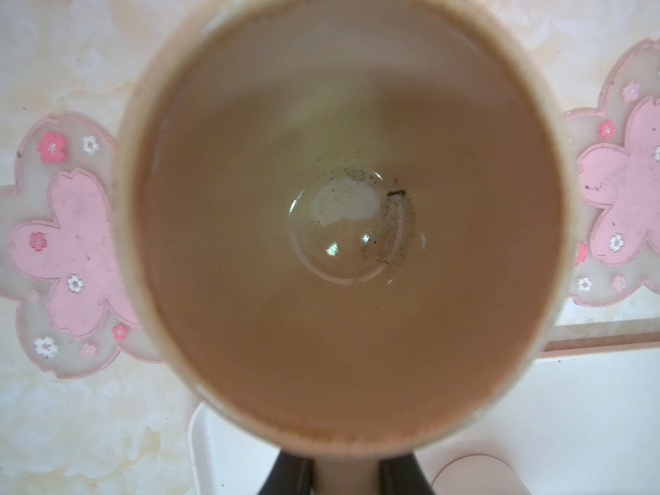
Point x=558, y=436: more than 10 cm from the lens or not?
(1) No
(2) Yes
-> 2
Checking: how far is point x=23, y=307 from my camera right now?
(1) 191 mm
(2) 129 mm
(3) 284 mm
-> 1
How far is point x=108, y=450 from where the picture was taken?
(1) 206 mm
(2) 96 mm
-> 1
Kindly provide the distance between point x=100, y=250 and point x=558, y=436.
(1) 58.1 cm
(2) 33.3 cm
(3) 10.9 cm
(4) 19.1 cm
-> 2
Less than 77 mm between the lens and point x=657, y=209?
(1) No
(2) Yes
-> 1
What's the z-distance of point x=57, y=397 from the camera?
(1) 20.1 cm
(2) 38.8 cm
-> 1
